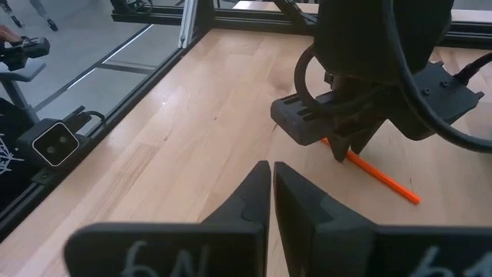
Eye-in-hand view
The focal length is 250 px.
In the gripper's forward direction, the gap from the tips to the orange pencil @ (412,197) measures 12.1 centimetres.
In the photo, the orange pencil @ (412,197) is found to the right of the gripper.
To point straight at the orange pencil @ (412,197), the robot's hand shifts in its camera picture down.
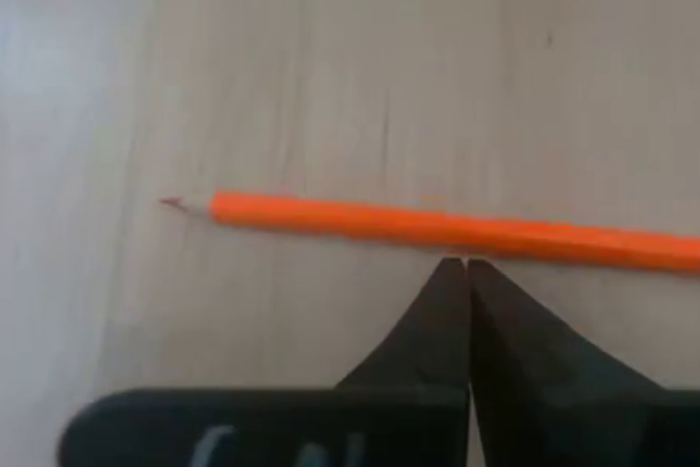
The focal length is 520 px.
To point straight at the orange pencil @ (517,239), the robot's hand shifts in its camera picture up.
